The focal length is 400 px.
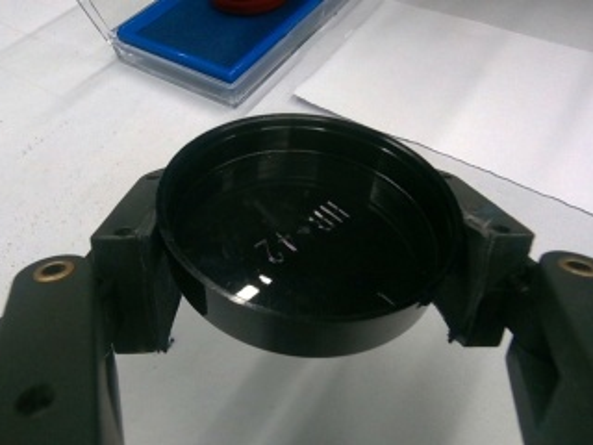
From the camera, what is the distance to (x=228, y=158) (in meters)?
0.108

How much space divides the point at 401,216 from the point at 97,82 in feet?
0.632

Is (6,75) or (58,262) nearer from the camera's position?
(58,262)

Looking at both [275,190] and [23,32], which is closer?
[275,190]

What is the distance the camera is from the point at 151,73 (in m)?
0.217

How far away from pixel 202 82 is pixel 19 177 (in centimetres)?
9.7

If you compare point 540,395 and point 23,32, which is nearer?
point 540,395

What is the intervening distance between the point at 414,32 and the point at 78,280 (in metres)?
0.224

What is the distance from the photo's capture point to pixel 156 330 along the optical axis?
0.080m

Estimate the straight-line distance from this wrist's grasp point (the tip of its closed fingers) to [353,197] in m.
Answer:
0.016

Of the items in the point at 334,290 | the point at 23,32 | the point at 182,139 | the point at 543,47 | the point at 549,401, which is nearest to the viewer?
the point at 549,401

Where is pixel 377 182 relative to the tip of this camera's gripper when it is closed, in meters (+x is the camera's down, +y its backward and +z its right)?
(-0.006, -0.002, 0.023)

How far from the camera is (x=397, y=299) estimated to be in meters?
0.091

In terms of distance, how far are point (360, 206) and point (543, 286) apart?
4.7 cm

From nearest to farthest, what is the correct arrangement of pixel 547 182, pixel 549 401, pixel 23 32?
pixel 549 401, pixel 547 182, pixel 23 32

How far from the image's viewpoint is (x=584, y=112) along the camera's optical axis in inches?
7.47

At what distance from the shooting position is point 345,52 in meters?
0.221

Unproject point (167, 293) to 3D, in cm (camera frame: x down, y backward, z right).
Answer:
(1.6, -8.7, -2.8)

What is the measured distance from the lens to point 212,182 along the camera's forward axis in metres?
0.106

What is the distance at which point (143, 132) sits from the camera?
0.192 m

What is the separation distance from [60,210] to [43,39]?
5.74 inches

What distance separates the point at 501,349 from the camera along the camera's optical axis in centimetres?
13.2

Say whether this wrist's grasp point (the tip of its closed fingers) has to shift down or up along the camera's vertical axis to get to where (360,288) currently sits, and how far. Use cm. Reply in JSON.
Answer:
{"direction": "down", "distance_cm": 2.0}

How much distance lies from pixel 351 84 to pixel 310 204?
121 mm

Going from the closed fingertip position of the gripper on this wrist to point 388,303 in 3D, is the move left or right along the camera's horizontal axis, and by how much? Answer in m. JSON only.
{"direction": "right", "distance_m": 0.021}

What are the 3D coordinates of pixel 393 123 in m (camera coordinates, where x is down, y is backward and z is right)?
(-0.046, -0.189, 0.045)

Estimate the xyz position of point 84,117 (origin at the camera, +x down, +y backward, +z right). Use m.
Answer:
(-0.054, -0.199, -0.109)
